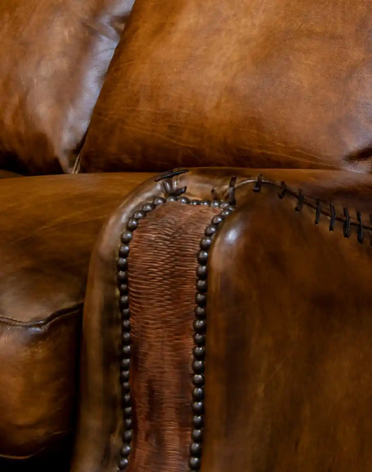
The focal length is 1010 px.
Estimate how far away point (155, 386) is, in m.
0.843
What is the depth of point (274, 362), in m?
0.832
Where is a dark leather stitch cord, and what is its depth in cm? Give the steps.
Location: (346, 223)
Edge pixels: (346, 208), (347, 238)
Apparent size = √((347 - 346)² + (238 - 208)²) = 30 px
Real size ≈ 2.6 cm
Distance from the camera = focal length × real size / apparent size = 1010 × 2.6 / 30 = 87.5 cm
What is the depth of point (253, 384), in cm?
82.4
